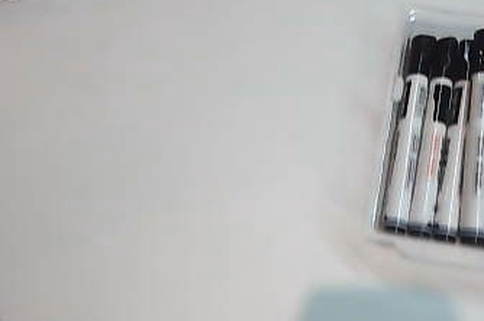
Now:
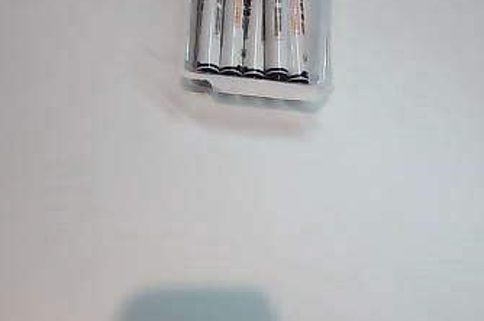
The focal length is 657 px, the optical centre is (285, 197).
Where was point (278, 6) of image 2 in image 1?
[480, 160]
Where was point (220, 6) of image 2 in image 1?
[415, 156]
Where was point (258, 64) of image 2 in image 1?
[452, 222]
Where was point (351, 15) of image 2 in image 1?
out of view
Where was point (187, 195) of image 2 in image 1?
out of view
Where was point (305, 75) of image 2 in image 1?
out of view
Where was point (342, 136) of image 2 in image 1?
out of view
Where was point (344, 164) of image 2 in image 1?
out of view
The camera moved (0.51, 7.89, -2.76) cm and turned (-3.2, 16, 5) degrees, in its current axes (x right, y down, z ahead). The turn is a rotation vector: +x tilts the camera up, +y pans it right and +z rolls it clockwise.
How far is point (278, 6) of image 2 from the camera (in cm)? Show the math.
In image 1: (480, 160)
Lens distortion: small
Without the rotation = (480, 160) rotated by (3.2, -16, -5) degrees = (286, 117)
Shift in y = 117 - 6 = 111 px
Pixels from centre = 117 - 197 = -80 px
Depth = (focal length * move down - pixels from centre * move ahead) / shift = (657 * 7.89 - (-80) * (-2.76)) / 111 = (5183.73 - 220.8) / 111 = 4962.93 / 111 = 44.7 cm
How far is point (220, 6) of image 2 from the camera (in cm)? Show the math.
In image 1: (415, 156)
Lens distortion: small
Without the rotation = (415, 156) rotated by (3.2, -16, -5) degrees = (224, 117)
Shift in y = 117 - 6 = 111 px
Pixels from centre = 117 - 197 = -80 px
Depth = (focal length * move down - pixels from centre * move ahead) / shift = (657 * 7.89 - (-80) * (-2.76)) / 111 = (5183.73 - 220.8) / 111 = 4962.93 / 111 = 44.7 cm
